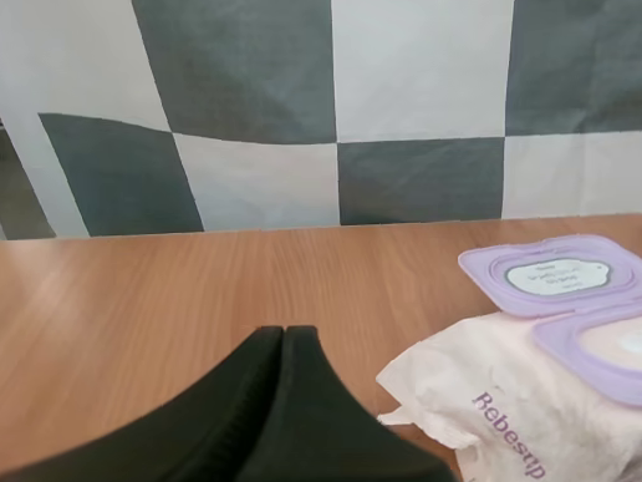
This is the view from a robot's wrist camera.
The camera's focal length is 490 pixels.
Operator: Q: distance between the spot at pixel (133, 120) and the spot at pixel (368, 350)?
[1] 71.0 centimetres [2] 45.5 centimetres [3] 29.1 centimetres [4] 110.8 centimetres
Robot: [3] 29.1 centimetres
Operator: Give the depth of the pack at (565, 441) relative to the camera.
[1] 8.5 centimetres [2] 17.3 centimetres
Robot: [2] 17.3 centimetres
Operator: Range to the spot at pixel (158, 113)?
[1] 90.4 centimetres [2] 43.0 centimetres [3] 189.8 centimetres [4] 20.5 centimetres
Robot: [2] 43.0 centimetres
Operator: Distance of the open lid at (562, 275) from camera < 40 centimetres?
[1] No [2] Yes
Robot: [2] Yes
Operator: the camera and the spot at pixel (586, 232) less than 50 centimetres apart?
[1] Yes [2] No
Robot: [1] Yes
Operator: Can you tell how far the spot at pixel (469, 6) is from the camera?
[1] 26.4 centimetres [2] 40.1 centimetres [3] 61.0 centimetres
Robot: [2] 40.1 centimetres
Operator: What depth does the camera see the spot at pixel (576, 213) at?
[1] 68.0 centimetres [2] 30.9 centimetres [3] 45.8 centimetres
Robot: [3] 45.8 centimetres
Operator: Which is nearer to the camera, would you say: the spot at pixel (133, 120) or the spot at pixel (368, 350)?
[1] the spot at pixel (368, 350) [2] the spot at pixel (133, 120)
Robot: [1] the spot at pixel (368, 350)
